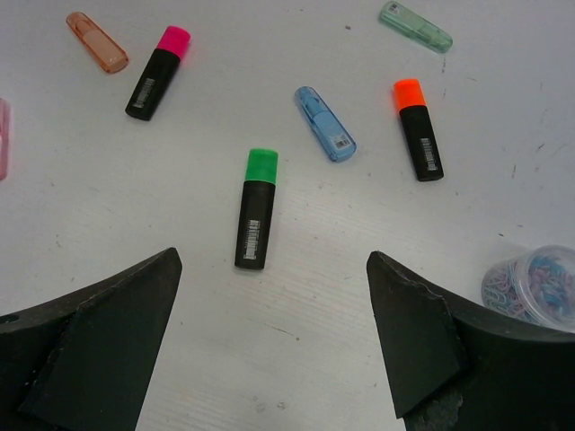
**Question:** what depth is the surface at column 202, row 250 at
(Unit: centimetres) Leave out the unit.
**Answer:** 29.1

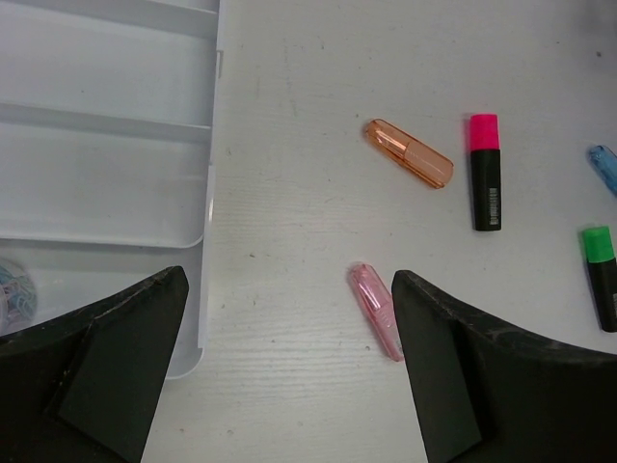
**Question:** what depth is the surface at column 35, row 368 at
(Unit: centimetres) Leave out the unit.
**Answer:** 6.8

